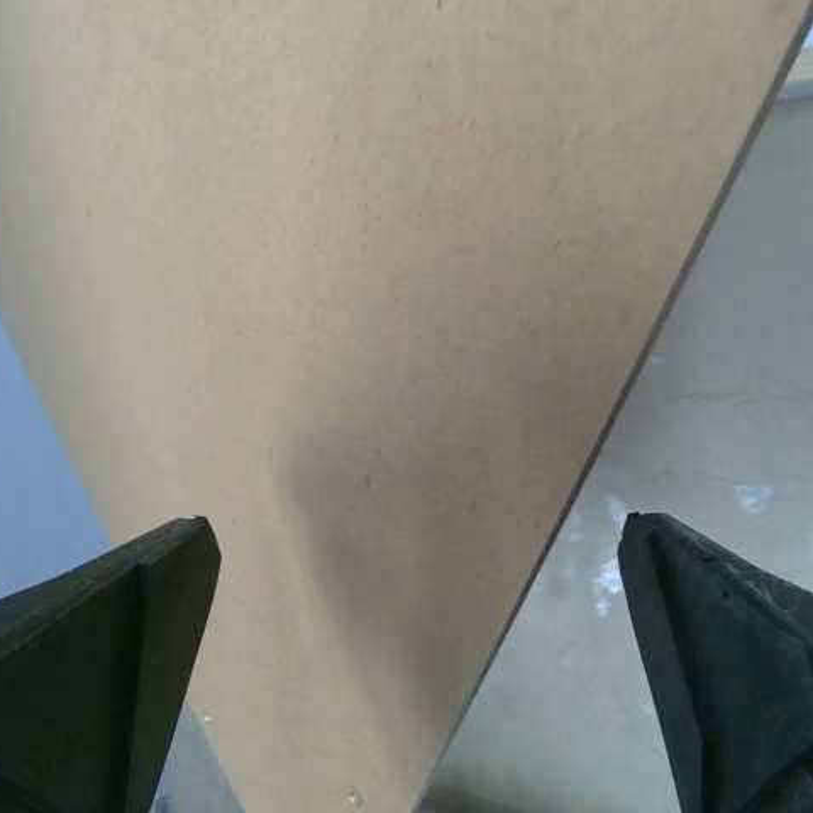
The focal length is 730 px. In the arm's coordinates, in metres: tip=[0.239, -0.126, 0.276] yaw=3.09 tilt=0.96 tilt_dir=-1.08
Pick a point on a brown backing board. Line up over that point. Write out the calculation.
Brown backing board: at (346, 212)
Spot straight below the gripper: (421, 536)
Error right in the image ≈ -0.005 m
Error up in the image ≈ 0.063 m
Image right, in the arm's axes = (cos(yaw), sin(yaw)) = (cos(3.09), sin(3.09)) = (-0.999, 0.052)
Image up, in the arm's axes = (-sin(yaw), cos(yaw)) = (-0.052, -0.999)
Move = error right × image right + error up × image up = -0.005 × (-0.999, 0.052) + 0.063 × (-0.052, -0.999) = (0.002, -0.063) m
Goal = tip + move = (0.239, -0.126) + (0.002, -0.063) = (0.241, -0.189) m
Length of the move = √(0.002² + (-0.063)²) = 0.063 m
Lined up already (within 0.02 m)? 0.063 ≥ 0.02, so no
